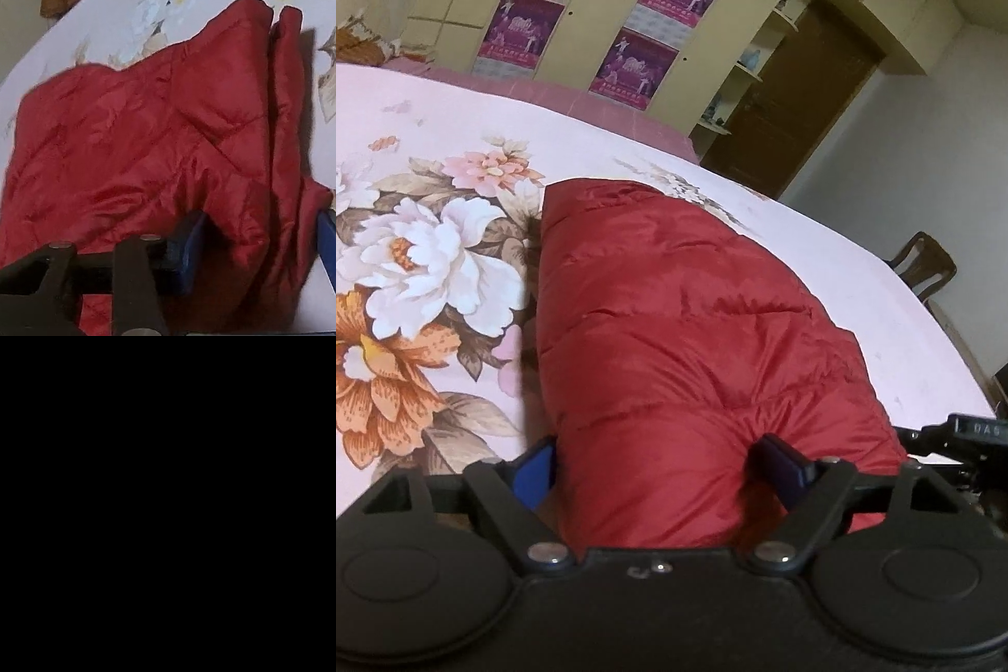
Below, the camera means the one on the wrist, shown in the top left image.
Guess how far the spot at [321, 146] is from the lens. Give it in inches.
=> 7.2 inches.
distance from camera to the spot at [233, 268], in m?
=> 0.132 meters.
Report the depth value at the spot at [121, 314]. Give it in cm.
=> 7.1 centimeters.
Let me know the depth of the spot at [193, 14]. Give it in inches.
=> 13.3 inches.
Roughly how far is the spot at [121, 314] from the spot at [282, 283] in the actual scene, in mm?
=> 81 millimeters.
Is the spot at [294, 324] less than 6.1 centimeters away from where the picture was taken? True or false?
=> False.
